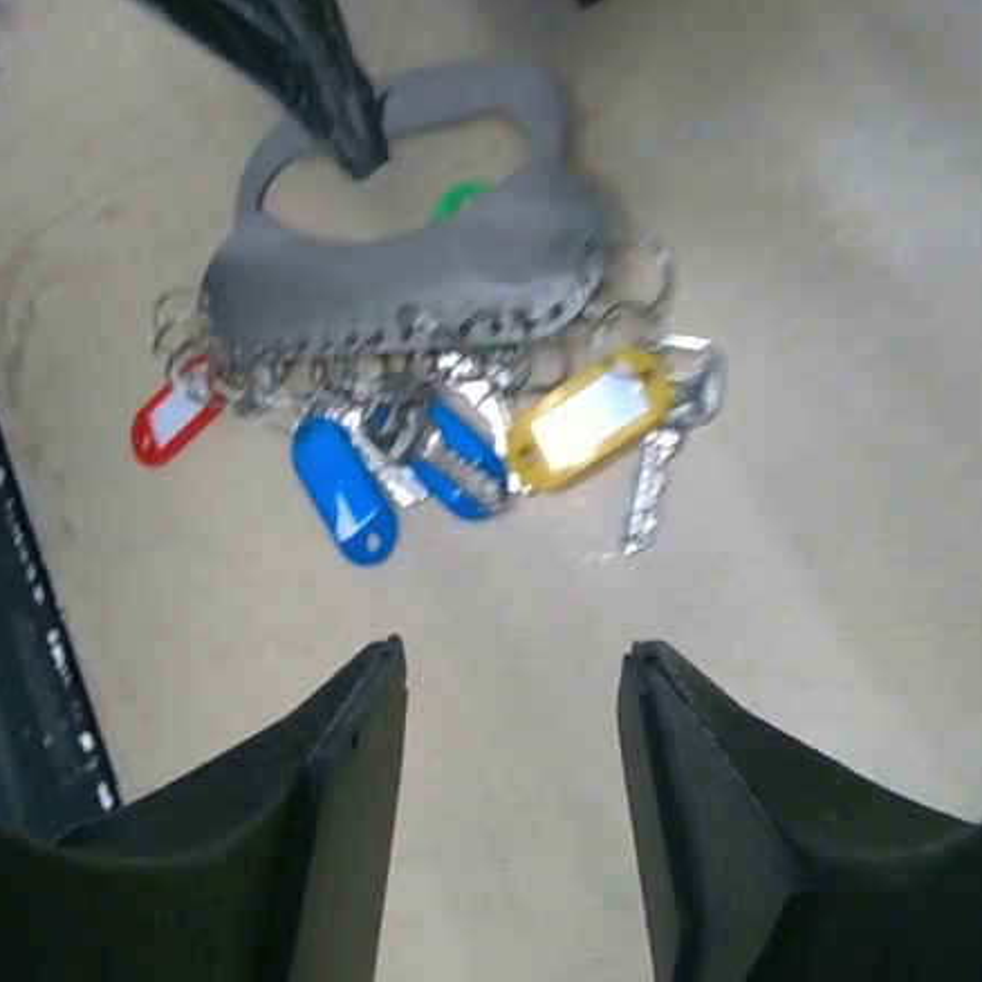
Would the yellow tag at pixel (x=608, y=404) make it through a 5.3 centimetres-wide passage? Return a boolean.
True

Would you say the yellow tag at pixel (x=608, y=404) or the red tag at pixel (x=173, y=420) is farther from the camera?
The red tag.

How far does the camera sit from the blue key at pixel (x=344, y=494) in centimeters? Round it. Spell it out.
Twenty-eight centimetres.

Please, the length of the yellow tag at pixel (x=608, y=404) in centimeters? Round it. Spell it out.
Five centimetres.

